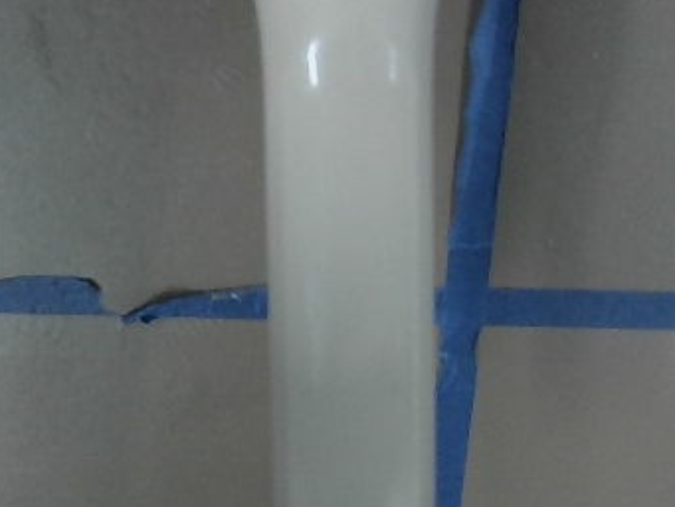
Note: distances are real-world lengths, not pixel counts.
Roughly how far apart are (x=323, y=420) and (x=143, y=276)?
0.306 ft

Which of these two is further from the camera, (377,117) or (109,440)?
(109,440)

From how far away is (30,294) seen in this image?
20.9 cm

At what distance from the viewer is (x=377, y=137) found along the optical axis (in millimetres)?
122

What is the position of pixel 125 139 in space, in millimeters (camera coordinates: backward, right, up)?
(-195, -46, 25)

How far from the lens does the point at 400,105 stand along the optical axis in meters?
0.122

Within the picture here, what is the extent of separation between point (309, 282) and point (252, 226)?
0.268 ft

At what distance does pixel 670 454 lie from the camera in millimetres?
234

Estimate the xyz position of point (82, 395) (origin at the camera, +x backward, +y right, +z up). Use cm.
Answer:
(-22.1, -6.2, -3.5)

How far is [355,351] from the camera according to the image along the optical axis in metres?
0.126

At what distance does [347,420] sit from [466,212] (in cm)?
8.8

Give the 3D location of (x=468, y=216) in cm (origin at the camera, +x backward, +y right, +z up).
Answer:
(-20.5, 2.9, 0.8)

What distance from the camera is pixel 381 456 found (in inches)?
5.04

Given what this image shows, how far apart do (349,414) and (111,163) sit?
0.096 meters

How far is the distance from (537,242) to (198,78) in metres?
0.083

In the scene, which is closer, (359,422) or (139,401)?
(359,422)

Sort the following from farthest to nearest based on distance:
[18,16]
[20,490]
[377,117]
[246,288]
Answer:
[20,490], [246,288], [18,16], [377,117]

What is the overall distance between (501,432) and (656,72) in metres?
0.093

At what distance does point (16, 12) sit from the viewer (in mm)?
183

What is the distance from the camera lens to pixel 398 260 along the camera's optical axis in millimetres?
125

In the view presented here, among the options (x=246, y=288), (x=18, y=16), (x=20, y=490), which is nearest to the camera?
(x=18, y=16)

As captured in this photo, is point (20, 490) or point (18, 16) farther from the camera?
point (20, 490)

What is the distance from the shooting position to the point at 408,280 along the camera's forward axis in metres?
0.125
